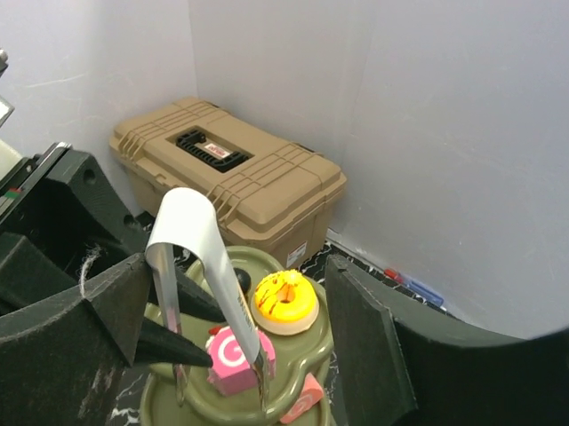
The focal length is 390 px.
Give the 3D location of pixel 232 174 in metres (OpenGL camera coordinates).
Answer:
(-0.088, 0.064, -0.640)

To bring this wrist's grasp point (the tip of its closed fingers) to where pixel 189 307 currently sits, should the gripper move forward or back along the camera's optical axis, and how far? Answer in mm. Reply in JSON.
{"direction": "forward", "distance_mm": 67}

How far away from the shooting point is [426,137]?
0.634m

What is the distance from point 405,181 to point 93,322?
0.659 m

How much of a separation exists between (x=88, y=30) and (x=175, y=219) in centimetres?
69.6

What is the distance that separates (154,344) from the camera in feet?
0.603

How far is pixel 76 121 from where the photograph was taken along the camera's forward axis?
2.347ft

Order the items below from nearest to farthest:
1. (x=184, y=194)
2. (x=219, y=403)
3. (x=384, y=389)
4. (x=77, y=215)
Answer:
(x=384, y=389) < (x=184, y=194) < (x=77, y=215) < (x=219, y=403)

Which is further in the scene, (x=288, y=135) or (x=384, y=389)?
(x=288, y=135)

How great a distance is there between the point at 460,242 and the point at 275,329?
434 millimetres

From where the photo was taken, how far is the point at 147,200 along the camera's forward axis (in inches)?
32.54

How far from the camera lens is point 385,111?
25.98 inches

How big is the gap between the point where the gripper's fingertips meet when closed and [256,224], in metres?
0.424

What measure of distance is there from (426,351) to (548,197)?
60.0cm

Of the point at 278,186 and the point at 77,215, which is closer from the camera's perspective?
the point at 77,215

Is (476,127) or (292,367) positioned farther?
(476,127)

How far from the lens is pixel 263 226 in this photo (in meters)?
0.573

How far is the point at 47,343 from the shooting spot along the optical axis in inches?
2.76

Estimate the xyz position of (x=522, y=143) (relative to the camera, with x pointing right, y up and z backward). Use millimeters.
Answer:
(324, 95, -550)

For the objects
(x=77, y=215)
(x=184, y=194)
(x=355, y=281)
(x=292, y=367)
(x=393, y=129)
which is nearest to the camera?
(x=355, y=281)

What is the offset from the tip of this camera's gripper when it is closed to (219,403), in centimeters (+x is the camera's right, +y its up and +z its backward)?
(-3.8, -14.6, -17.9)

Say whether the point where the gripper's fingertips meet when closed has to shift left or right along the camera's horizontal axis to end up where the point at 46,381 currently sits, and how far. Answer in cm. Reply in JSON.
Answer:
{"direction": "left", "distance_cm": 2.6}

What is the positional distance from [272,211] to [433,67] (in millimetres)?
317

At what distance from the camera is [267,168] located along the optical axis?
65.8 centimetres

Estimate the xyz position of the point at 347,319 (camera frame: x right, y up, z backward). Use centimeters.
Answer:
(1.8, -3.1, -11.3)

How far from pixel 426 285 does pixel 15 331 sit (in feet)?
2.510

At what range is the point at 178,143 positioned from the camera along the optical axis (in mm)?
717
